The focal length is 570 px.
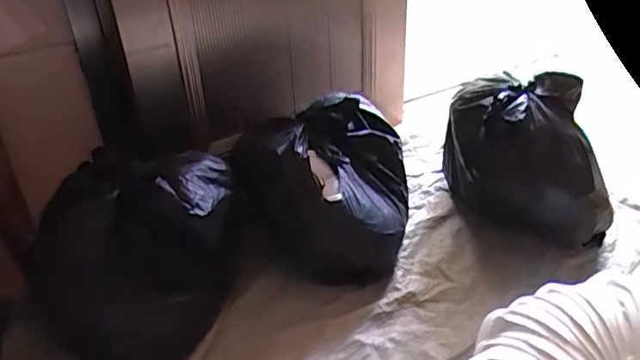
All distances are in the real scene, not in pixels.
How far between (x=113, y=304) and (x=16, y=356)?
0.684ft

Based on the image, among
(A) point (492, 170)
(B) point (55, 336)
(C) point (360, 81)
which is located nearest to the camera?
(B) point (55, 336)

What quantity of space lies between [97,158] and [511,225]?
80.9 centimetres

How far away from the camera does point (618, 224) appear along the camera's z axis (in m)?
1.30

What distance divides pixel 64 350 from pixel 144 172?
35.9 centimetres

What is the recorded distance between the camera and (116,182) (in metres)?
0.89

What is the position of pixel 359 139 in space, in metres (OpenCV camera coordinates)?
(0.082, -0.084, 1.187)

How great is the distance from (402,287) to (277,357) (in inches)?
11.34

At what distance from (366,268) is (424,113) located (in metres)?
0.79

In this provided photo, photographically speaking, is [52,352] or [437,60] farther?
[437,60]

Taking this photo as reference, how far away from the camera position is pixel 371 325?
1070 millimetres

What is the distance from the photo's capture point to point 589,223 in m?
1.14

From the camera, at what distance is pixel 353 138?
117.5cm

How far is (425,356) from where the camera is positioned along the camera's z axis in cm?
101.4

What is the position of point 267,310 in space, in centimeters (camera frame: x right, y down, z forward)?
(-10.0, 24.6, 106.8)

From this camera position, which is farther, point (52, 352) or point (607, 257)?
point (607, 257)

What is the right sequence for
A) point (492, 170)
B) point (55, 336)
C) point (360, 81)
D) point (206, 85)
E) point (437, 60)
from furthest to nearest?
point (437, 60), point (360, 81), point (206, 85), point (492, 170), point (55, 336)

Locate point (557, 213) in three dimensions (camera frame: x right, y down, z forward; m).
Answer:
(0.481, 0.067, 1.143)

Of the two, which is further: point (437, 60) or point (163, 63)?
point (437, 60)

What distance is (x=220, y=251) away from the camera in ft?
3.29

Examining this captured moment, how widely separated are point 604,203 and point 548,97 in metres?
0.24

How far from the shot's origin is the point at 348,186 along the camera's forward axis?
112.7 centimetres

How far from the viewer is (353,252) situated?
1129mm
